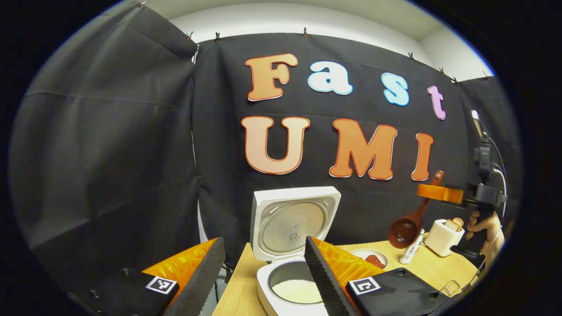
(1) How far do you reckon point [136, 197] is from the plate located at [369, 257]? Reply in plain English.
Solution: 100.2 cm
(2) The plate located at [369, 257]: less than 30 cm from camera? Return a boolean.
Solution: false
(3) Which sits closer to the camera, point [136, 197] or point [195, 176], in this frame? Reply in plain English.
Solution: Point [136, 197] is in front.
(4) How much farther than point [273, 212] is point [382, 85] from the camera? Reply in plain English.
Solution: About 39.8 cm.
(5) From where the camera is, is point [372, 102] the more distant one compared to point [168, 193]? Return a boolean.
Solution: true
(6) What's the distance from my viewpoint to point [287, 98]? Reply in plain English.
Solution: Close to 81.4 cm.
